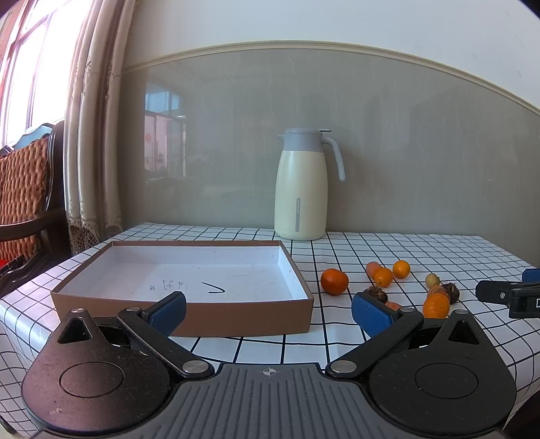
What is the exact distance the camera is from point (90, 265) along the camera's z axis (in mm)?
338

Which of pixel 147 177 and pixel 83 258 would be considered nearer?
pixel 83 258

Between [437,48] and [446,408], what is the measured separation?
0.99m

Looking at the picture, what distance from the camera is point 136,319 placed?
0.08 meters

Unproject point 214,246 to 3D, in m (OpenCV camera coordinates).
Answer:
(-0.101, 0.023, 0.453)

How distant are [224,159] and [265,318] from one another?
1.816 feet

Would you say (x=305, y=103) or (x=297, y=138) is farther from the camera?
(x=305, y=103)

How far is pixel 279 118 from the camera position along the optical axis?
2.181 ft

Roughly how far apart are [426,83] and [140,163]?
964 millimetres

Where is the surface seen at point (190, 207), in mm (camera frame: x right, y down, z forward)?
(-248, -79, 755)

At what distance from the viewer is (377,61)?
58.4 centimetres

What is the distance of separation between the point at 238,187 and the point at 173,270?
1.214 feet

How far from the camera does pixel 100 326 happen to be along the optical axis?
3.08 inches

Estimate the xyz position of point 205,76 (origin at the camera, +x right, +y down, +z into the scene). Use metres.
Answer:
(-0.199, -0.480, 0.650)

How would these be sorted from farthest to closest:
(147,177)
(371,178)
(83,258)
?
(147,177), (371,178), (83,258)

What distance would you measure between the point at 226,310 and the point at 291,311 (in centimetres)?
7.1

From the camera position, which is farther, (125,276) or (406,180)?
(406,180)

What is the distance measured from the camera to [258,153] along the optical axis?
0.70 meters

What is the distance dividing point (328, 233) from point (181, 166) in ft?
1.58

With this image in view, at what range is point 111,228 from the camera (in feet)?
2.34

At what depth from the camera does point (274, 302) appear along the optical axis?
0.861 feet

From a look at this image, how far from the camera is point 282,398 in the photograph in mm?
50

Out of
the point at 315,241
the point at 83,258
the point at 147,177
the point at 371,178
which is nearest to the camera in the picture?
the point at 83,258
